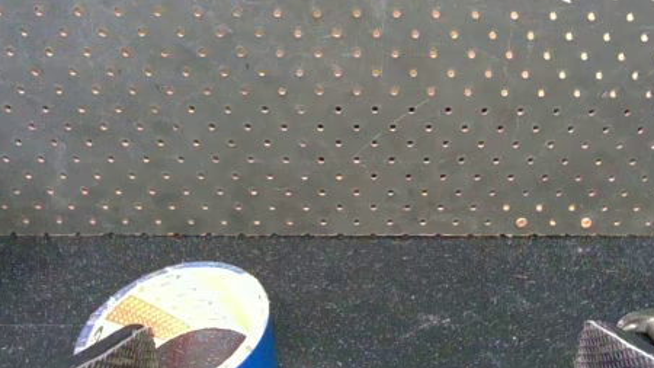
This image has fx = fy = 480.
How much distance separates the camera from the spot at pixel (180, 69) in cm? Digits only. -> 33.4
How much distance separates the camera from the spot at pixel (433, 115) in cm? Digits only. -> 33.5
How much distance separates the camera from the spot at pixel (316, 198) in cm? Digits only. -> 36.9
How much distance separates the camera from the spot at pixel (252, 44) in cm? Digits only. -> 32.4
How much distance separates the camera from the spot at pixel (369, 86) in cm? Digits only. -> 33.0
How much distance separates the camera from the spot at pixel (93, 56) in cm? Digits only. -> 33.5
